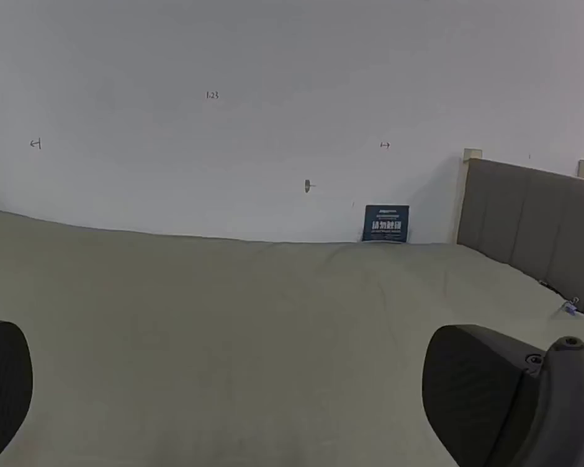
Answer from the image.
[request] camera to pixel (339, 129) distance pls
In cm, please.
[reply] Estimated at 114.0 cm.
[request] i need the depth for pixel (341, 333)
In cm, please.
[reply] Somewhere near 65.7 cm.
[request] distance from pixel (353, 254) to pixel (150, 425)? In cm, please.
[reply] Somewhere around 79.6 cm.
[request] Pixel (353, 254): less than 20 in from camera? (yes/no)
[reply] No.
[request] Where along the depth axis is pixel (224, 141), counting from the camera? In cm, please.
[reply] It's about 108.5 cm away.
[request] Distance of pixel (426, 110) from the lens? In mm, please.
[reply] 1173 mm.
